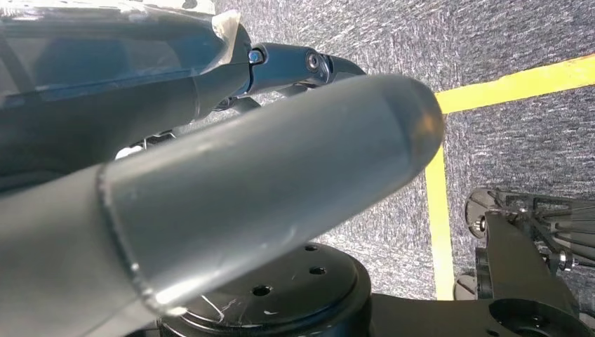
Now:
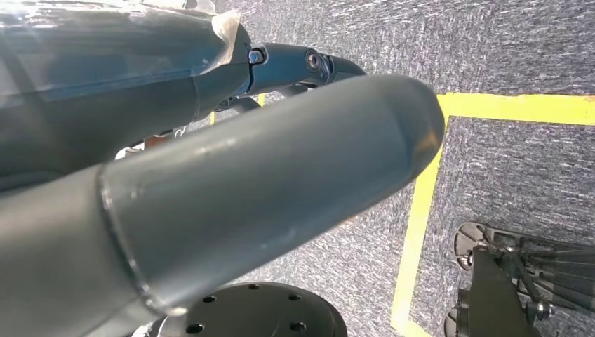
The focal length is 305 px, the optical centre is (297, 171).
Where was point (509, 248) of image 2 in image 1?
[522, 209]
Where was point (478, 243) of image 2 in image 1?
[489, 209]
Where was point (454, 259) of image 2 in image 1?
[466, 228]
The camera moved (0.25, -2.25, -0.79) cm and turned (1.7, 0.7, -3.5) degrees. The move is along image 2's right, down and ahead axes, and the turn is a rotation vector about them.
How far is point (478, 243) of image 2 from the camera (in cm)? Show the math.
Match in image 1: (489, 209)
Lens distortion: small
Without the rotation = (489, 209) rotated by (-1.7, -0.7, 3.5) degrees = (482, 229)
Shift in y = 229 - 243 = -14 px
Pixels from centre = 229 - 171 = 58 px
Depth = (focal length × move down - pixels from centre × move ahead) / shift = (305 × (-2.25) - 58 × (-0.79)) / (-14) = (-686.25 - (-45.82)) / (-14) = -640.43 / (-14) = 45.7 cm
